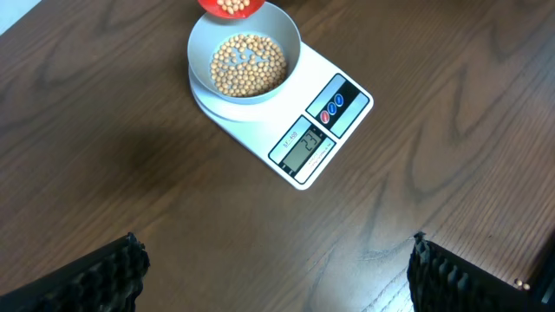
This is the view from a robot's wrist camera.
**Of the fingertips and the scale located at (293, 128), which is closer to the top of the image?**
the scale located at (293, 128)

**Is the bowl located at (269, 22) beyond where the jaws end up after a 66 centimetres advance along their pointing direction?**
no

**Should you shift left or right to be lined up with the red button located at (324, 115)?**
right

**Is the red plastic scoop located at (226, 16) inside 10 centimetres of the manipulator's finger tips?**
no

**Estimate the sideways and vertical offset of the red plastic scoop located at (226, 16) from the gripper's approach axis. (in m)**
left: 0.052 metres and up: 0.074 metres

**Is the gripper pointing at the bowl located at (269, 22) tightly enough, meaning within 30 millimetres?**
no

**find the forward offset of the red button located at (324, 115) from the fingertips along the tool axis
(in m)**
0.264 metres

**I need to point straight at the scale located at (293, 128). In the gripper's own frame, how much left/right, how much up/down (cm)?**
right: 1.7 centimetres and down: 4.9 centimetres

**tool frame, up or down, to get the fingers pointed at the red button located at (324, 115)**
down

